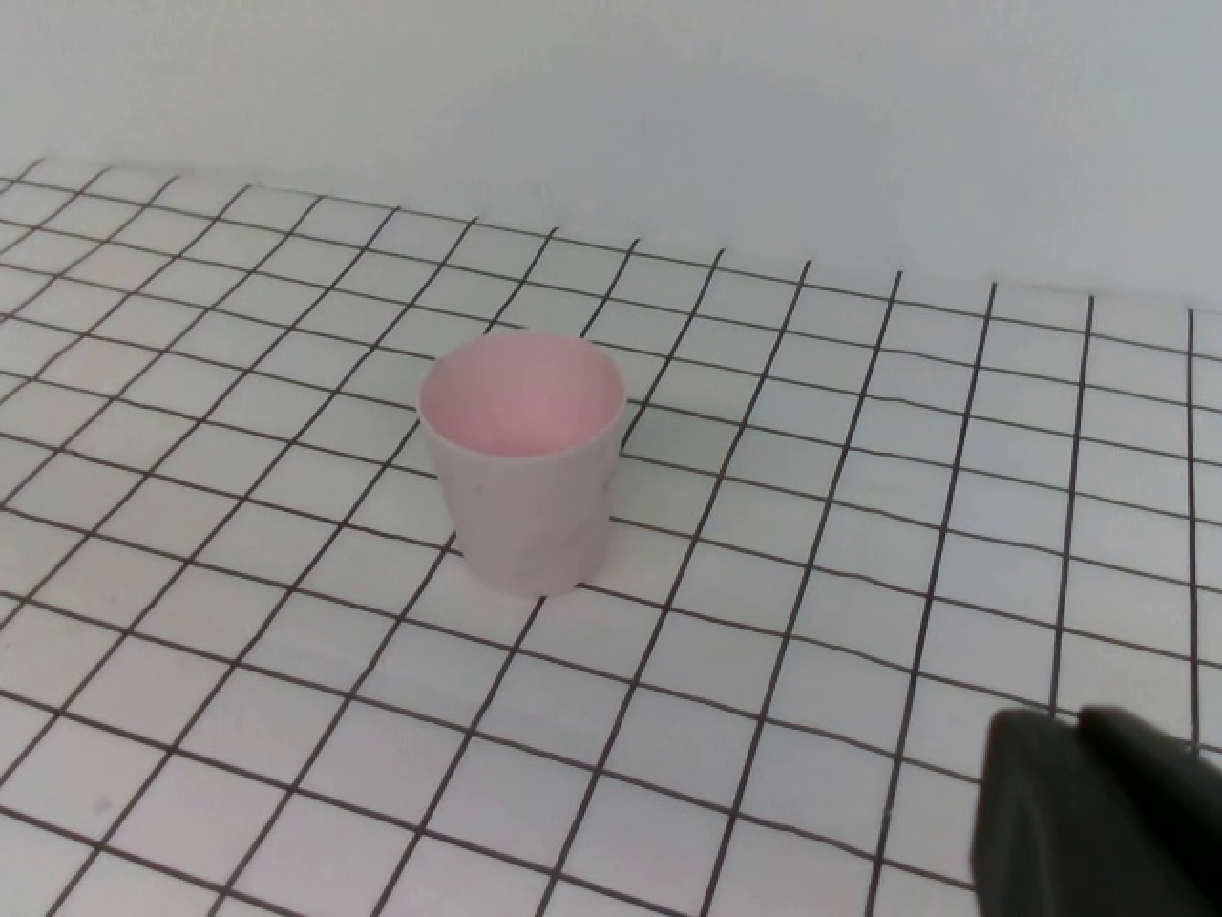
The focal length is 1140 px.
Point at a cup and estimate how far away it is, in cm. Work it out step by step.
Position in the image: (524, 405)
Edge pixels: (499, 589), (530, 333)
Apparent size = √((530 - 499)² + (589 - 333)²) = 258 px
Real size ≈ 10.2 cm
Depth = focal length · real size / apparent size = 1140 · 10.2 / 258 = 45.1 cm
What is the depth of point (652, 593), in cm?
45.3
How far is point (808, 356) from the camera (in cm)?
56.2
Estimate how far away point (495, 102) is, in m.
0.609
